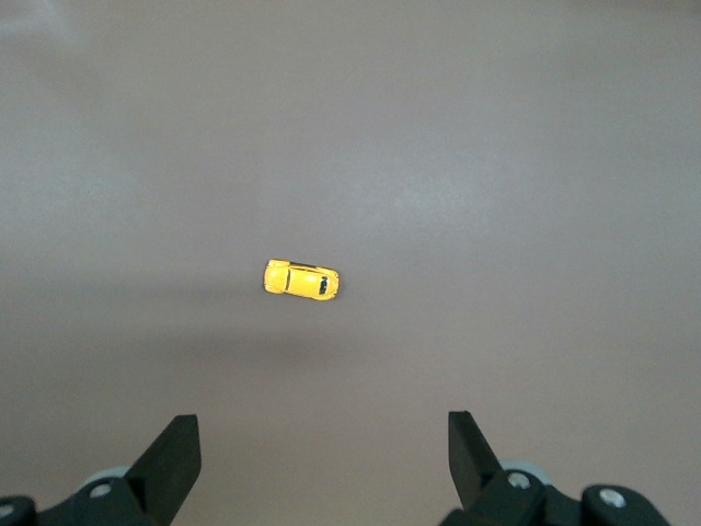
[request] Where does the yellow beetle car at [302, 279] sit, left or right, with respect to the gripper? Reply in plain English.
[reply] My answer: left.
[request] gripper pushed 30 centimeters where it points... still short of the yellow beetle car at [302, 279]?
[reply] Yep.
